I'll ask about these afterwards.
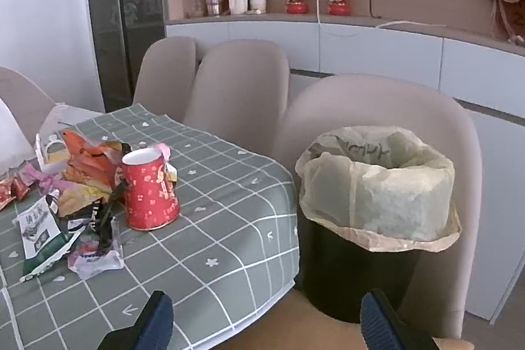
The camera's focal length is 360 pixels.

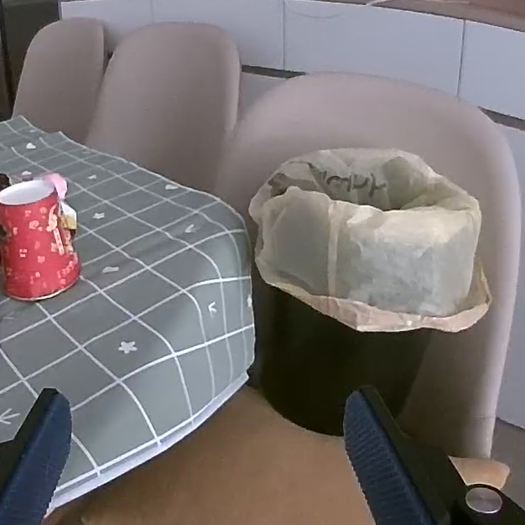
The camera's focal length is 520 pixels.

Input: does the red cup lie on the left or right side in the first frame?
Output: Left.
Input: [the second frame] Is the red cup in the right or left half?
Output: Left.
